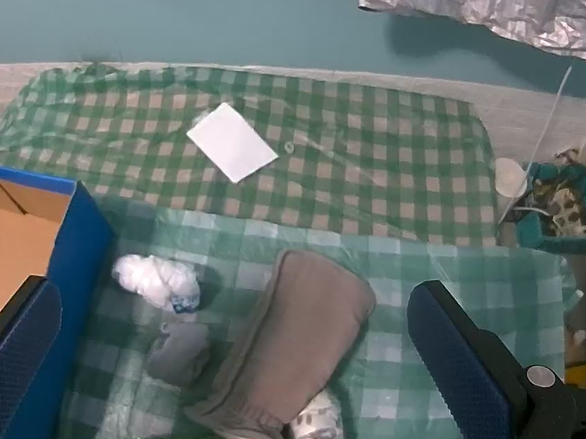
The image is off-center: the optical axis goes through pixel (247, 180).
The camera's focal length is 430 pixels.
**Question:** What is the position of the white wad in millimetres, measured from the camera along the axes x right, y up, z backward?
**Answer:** -72, -110, -387

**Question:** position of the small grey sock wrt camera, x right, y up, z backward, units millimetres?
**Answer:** -47, -170, -356

